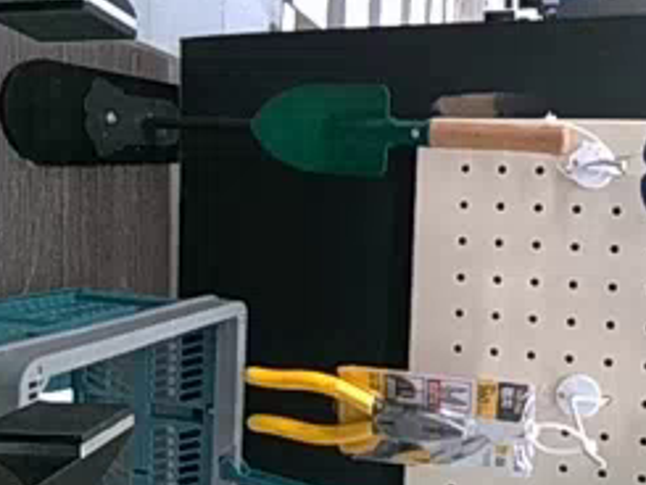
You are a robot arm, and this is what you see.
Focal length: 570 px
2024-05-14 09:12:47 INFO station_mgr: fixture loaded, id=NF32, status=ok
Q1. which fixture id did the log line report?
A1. NF32

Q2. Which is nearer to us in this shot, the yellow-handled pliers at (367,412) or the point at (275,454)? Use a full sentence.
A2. Of the two, the yellow-handled pliers at (367,412) and the point at (275,454), the one nearest the camera is the yellow-handled pliers at (367,412).

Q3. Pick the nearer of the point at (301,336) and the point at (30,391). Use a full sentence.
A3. Comparing the point at (301,336) and the point at (30,391), the smaller distance from the camera belongs to the point at (30,391).

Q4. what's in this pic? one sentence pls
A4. A sideways view of hand tools, including a garden trowel and a pair of pliers, hanging from hooks on a pegboard, with a plastic crate nearby.

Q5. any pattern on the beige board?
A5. Yes, it has a regular grid of small dark round holes.

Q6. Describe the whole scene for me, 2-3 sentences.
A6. The view is turned on its side, with a beige board on the right holding a green trowel and a packaged pair of pliers on white hooks. A teal and grey plastic crate sits at the lower left, in front of a black background and a grey wood-look surface. Dark gripper parts show at the left edge.

